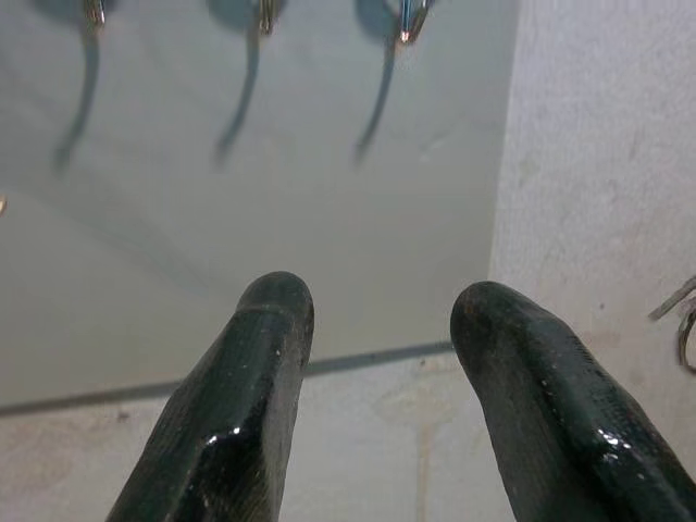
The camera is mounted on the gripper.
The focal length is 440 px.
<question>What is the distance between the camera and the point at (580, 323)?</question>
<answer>29.9 centimetres.</answer>
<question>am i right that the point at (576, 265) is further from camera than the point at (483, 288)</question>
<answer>Yes.</answer>
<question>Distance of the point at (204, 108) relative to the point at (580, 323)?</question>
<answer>26.7 centimetres.</answer>
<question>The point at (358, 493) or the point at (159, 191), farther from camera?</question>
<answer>The point at (358, 493).</answer>
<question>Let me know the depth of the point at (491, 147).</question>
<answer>23.1 centimetres.</answer>
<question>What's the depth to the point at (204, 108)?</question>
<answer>18.5 centimetres.</answer>
